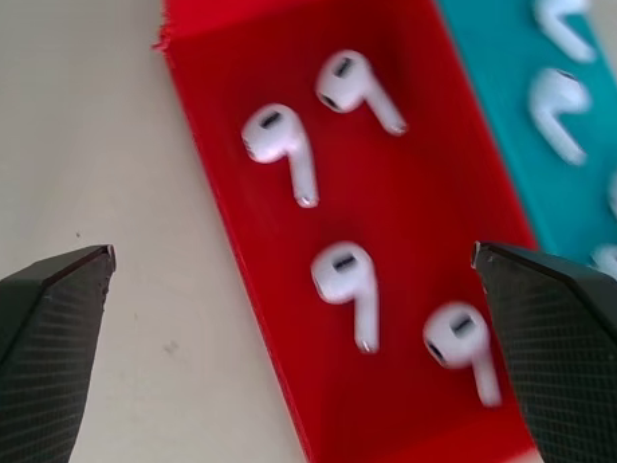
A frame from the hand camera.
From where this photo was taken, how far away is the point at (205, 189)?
17.7 cm

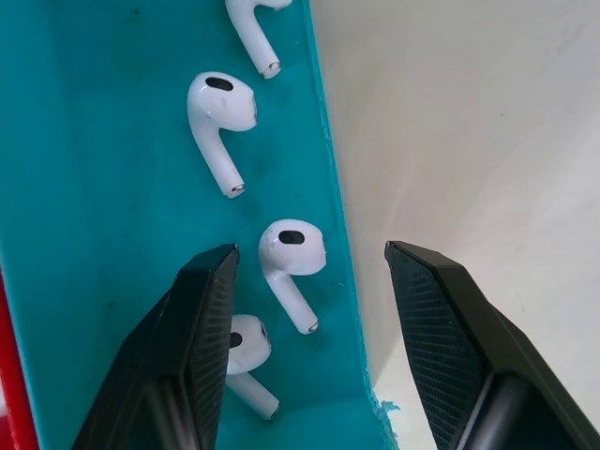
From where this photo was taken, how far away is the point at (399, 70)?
11.1 cm

